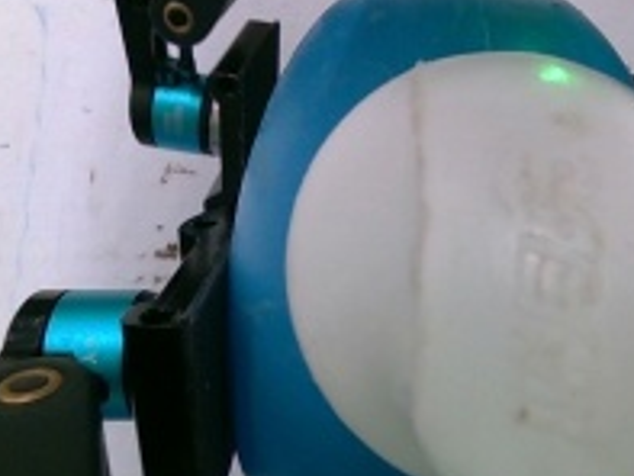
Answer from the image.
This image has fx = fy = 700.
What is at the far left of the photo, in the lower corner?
Part of a black gripper with a brass-coloured ring
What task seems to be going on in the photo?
A gripper seems to be reaching for or holding a rounded plastic object.
Which is closer to where the photo was taken from, the spot at 297,393 or the point seen at 506,320? Answer in a sentence.
Looking at the spot at 297,393 and the point seen at 506,320, what sits nearer the lens is the point seen at 506,320.
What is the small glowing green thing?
An indicator light
